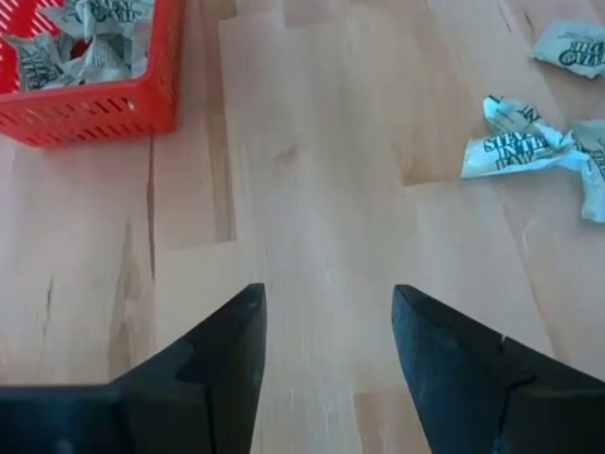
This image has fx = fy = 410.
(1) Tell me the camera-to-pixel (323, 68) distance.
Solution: 24.2 cm
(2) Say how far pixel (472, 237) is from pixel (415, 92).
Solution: 8.9 cm
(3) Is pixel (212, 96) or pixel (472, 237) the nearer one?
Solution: pixel (472, 237)
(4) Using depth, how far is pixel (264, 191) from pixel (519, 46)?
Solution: 16.8 cm
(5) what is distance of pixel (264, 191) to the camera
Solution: 21.5 cm
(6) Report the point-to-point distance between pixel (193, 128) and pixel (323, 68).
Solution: 8.4 cm
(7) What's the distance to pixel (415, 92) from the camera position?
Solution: 22.9 cm
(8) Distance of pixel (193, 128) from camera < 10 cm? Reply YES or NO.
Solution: NO
